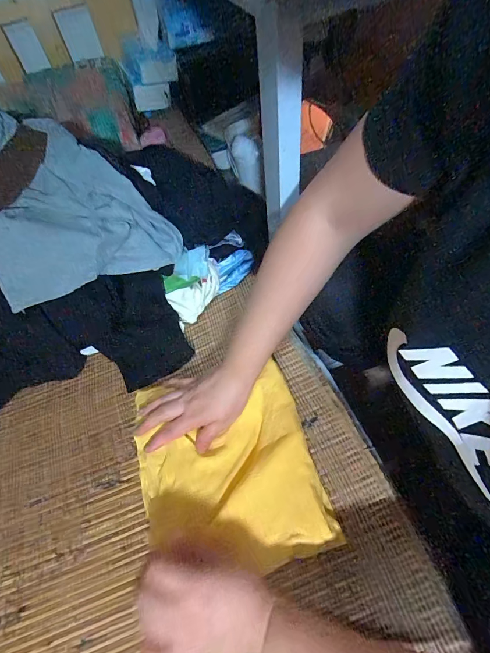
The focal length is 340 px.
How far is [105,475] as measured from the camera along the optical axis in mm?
432

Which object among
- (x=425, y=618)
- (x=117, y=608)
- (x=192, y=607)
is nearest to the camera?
(x=192, y=607)

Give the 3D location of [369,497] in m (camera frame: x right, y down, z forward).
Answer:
(0.134, 0.186, 0.374)

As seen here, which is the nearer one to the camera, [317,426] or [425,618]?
[425,618]

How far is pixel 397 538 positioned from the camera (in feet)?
1.145

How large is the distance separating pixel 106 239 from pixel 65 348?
18.6cm

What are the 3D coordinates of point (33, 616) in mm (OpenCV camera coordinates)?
(-228, 312, 349)

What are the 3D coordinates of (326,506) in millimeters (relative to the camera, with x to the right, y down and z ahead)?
(87, 196, 373)

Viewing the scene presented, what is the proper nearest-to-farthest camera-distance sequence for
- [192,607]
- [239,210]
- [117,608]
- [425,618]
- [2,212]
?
[192,607] < [425,618] < [117,608] < [2,212] < [239,210]

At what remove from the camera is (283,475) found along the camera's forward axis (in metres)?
0.376

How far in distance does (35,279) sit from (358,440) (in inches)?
18.07

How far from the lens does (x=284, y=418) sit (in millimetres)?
407

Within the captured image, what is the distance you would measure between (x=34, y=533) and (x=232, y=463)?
0.256 meters

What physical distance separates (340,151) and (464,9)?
0.136 meters

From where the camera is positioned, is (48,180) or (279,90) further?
(48,180)

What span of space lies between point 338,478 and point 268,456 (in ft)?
0.275

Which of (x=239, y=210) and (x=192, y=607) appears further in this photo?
(x=239, y=210)

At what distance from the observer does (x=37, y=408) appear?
1.632ft

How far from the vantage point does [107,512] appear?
1.335 feet

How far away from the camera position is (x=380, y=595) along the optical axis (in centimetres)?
32.9

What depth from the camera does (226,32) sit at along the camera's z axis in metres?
0.882

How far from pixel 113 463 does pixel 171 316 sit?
0.743 ft

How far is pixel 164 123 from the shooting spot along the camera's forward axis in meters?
1.015
